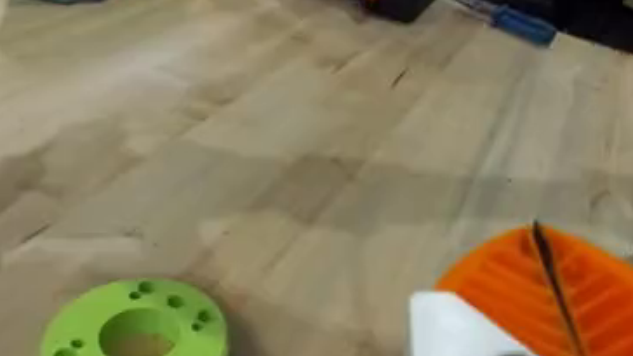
Question: How far off is the spot at [247, 257] from whoever took this picture? Answer in millimetres. A rough figure will do. Reply in plain English.
Answer: That's 419 mm.

Question: What's the depth to the spot at [381, 122]? Answer in millimetres. A rough figure will do. Reply in plain English.
Answer: The spot at [381, 122] sits about 602 mm away.

Question: Depth order question: does the spot at [207, 252] come after the spot at [169, 37] going away from the camera?
Answer: Nope.

